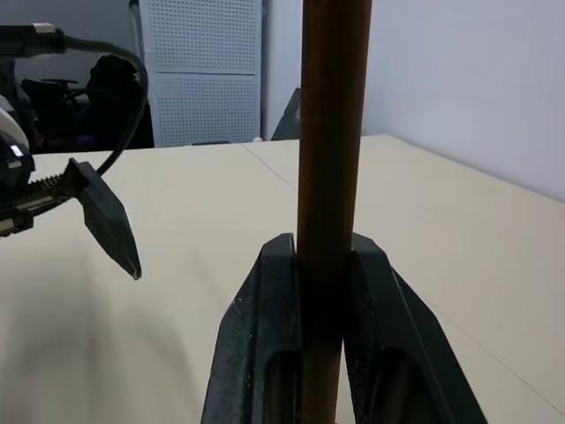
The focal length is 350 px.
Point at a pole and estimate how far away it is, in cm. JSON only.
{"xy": [336, 24], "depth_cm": 6.2}
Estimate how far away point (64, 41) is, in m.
0.159
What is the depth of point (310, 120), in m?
0.069
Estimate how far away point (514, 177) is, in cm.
57.0
